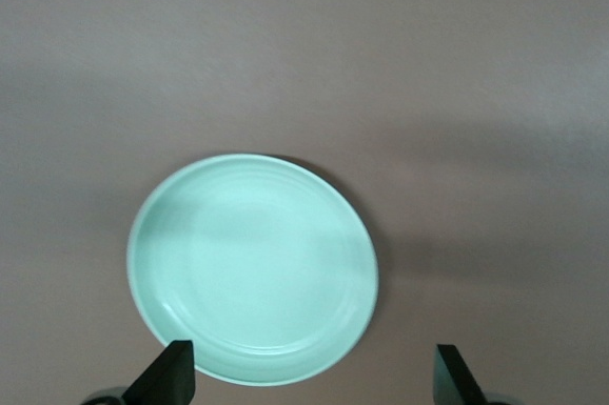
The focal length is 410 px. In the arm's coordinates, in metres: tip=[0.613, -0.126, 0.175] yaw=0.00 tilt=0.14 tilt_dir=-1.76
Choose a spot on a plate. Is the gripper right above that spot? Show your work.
Plate: at (251, 262)
Where the gripper would land: (333, 237)
Offset right in the image ≈ -0.071 m
Offset up in the image ≈ -0.022 m
Image right, in the arm's axes = (cos(yaw), sin(yaw)) = (cos(0.00), sin(0.00)) = (1.000, 0.000)
Image up, in the arm's axes = (-sin(yaw), cos(yaw)) = (0.000, 1.000)
Move = offset right × image right + offset up × image up = -0.071 × (1.000, 0.000) + (-0.022) × (0.000, 1.000) = (-0.071, -0.022) m
Target = tip + move = (0.613, -0.126) + (-0.071, -0.022) = (0.542, -0.148) m
Length of the move = √((-0.071)² + (-0.022)²) = 0.074 m
Lined up (within 0.02 m)? 0.074 ≥ 0.02, so no
